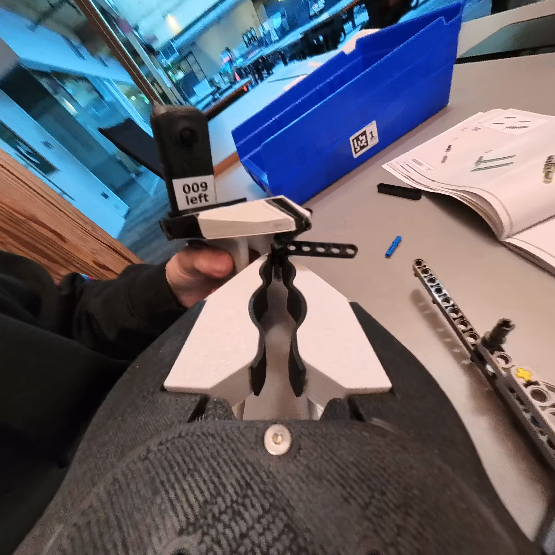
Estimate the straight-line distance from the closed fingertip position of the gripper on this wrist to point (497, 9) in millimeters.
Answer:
2690

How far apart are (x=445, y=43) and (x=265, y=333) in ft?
1.30

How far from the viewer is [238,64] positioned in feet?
15.46

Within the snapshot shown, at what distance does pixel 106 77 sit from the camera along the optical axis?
470.9 cm

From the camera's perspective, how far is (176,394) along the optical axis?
0.203ft

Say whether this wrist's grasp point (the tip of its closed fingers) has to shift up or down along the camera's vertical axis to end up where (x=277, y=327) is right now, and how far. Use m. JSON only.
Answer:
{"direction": "down", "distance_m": 0.063}

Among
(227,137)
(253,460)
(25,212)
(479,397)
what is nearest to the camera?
(253,460)

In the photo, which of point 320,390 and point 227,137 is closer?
point 320,390

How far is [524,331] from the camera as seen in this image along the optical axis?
137mm

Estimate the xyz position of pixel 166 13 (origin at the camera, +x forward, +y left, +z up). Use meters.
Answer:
(4.533, 2.169, 5.140)

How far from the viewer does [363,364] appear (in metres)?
0.07

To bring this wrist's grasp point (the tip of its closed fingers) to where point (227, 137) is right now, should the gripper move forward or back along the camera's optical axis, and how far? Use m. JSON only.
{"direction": "forward", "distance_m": 0.717}

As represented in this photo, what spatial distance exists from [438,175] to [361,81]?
14.1cm

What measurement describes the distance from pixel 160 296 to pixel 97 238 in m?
0.69

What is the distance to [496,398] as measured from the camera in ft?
0.41

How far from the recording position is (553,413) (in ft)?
0.29

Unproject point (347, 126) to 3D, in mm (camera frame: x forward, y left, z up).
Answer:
(297, -89, 193)

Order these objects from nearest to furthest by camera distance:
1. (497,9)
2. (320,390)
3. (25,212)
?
(320,390), (25,212), (497,9)

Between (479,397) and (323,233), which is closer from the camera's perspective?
(479,397)

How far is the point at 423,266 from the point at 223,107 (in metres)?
3.14

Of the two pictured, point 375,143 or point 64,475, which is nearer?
point 64,475

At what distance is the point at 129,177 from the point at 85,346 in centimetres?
593.3

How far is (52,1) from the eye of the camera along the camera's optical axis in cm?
381.2

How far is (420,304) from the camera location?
17.6 centimetres

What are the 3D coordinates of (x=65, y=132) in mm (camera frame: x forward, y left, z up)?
(4084, 3719, 2537)

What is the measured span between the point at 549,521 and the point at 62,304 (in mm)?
374

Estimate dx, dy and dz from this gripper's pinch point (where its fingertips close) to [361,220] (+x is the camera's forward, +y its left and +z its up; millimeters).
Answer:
(114, -96, 50)
